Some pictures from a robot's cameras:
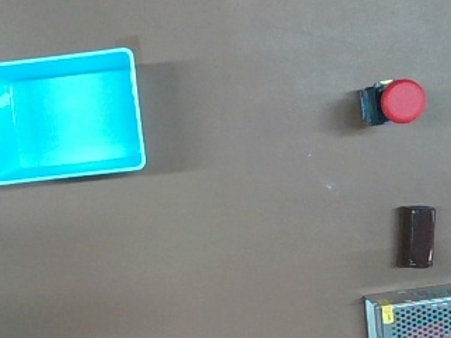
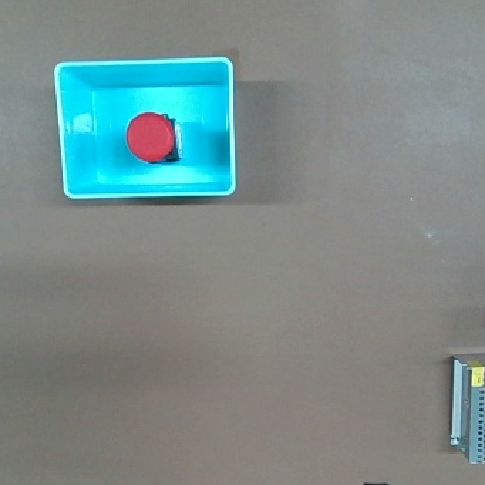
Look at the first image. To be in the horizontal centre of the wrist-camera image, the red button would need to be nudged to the left.
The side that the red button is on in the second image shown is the left.
